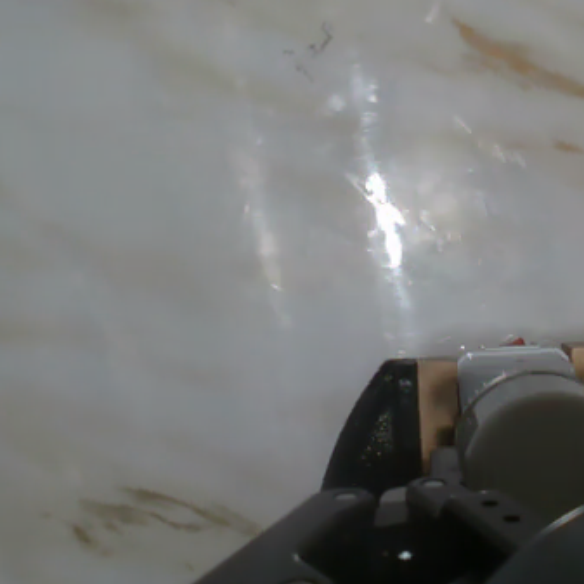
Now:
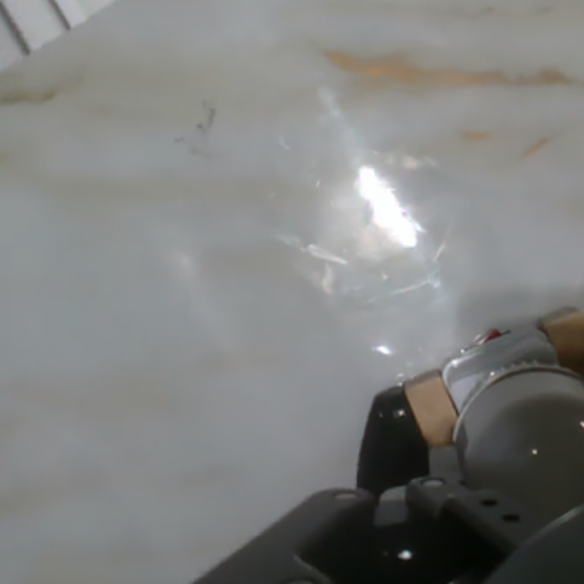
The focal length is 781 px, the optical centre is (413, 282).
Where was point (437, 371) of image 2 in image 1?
[453, 358]
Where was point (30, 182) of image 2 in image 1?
[134, 42]
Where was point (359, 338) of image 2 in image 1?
[389, 299]
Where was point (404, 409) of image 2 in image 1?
[411, 382]
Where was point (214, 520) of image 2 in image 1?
[191, 421]
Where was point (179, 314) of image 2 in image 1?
[229, 215]
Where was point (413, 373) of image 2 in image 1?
[428, 352]
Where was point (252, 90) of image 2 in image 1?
[372, 31]
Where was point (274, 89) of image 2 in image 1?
[394, 37]
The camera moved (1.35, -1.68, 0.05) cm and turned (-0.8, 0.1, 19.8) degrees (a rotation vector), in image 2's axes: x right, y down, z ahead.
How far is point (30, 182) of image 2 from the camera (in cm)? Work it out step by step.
Same point in image 1: (134, 42)
Lens distortion: small
With the camera's turn undone = (134, 42) rotated by (0.8, -0.1, -19.8) degrees = (65, 140)
Parallax in y = 140 - 182 = -42 px
Pixels from centre = 140 - 282 = -142 px
Depth = (focal length × move down - pixels from centre × move ahead) / parallax = (781 × (-1.68) - (-142) × 0.05) / (-42) = (-1312.08 - (-7.1)) / (-42) = -1304.98 / (-42) = 31.1 cm
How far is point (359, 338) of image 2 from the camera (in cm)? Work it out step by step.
Same point in image 1: (389, 299)
Lens distortion: small
With the camera's turn undone = (389, 299) rotated by (0.8, -0.1, -19.8) degrees = (393, 296)
Parallax in y = 296 - 338 = -42 px
Pixels from centre = 296 - 282 = 14 px
Depth = (focal length × move down - pixels from centre × move ahead) / parallax = (781 × (-1.68) - 14 × 0.05) / (-42) = (-1312.08 - 0.7) / (-42) = -1312.78 / (-42) = 31.3 cm
